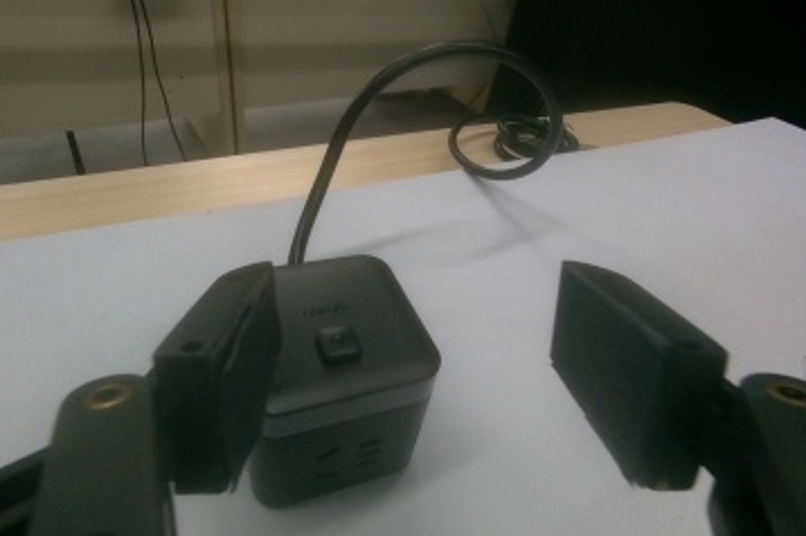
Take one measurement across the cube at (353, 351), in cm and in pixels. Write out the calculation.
Physical span ≈ 8.3 cm
Opposite edges: (335, 489), (366, 254)
Apparent span = √((366 - 335)² + (489 - 254)²) = 237 px
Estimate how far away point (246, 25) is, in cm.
124.0
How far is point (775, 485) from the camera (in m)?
0.051
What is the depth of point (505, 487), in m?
0.180
